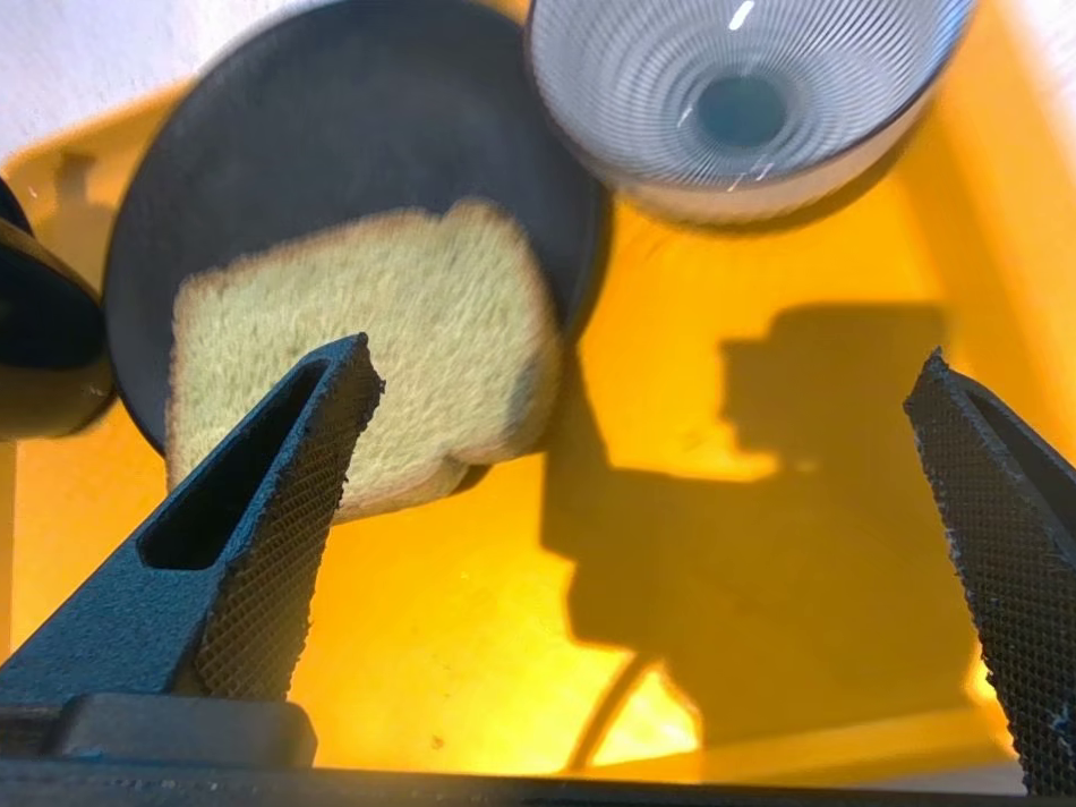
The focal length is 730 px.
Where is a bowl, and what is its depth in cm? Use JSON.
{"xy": [728, 103], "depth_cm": 24.0}
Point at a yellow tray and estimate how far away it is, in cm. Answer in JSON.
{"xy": [667, 610], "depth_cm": 21.5}
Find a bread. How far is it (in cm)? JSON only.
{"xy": [416, 279], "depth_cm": 22.8}
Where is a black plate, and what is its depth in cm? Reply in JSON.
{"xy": [366, 115], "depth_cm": 27.3}
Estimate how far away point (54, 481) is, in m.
0.286
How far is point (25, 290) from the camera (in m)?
0.248
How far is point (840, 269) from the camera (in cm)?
22.5
